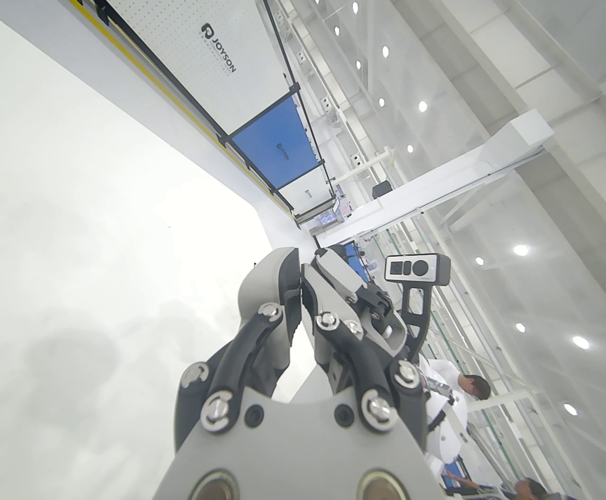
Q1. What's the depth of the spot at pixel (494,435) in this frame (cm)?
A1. 395.8cm

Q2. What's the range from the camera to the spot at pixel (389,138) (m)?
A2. 4.559m

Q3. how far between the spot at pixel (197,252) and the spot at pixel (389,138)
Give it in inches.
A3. 210.4in

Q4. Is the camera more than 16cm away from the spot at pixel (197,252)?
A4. Yep

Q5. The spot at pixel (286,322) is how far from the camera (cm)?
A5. 9.6cm

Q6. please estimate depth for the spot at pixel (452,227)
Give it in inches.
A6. 163.8in

